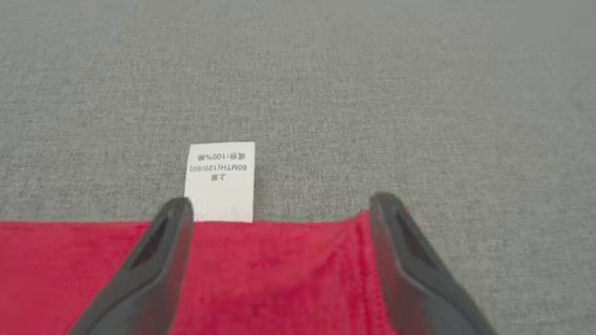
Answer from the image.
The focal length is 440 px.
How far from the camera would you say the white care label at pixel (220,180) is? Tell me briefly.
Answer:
The depth is 0.16 metres.
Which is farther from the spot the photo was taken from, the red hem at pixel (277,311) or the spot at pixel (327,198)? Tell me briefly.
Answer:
The spot at pixel (327,198) is further.
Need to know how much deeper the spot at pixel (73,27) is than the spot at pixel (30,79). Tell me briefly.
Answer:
Roughly 0.03 metres.
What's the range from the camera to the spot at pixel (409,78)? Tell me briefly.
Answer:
Close to 0.22 metres.
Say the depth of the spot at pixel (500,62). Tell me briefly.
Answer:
The spot at pixel (500,62) sits about 0.23 metres away.
